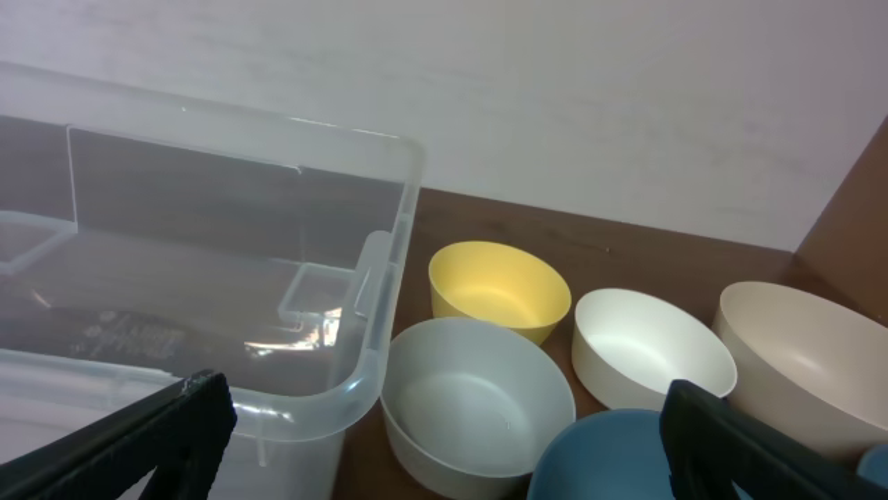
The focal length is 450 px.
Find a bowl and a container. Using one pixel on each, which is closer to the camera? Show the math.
Bowl: at (479, 409), depth ~ 30.3 cm
Container: at (645, 346), depth ~ 38.4 cm
Compare the depths: 30.3 < 38.4
Closer to the camera: bowl
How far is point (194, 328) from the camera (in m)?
0.32
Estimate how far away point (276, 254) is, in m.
0.39
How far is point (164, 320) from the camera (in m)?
0.32
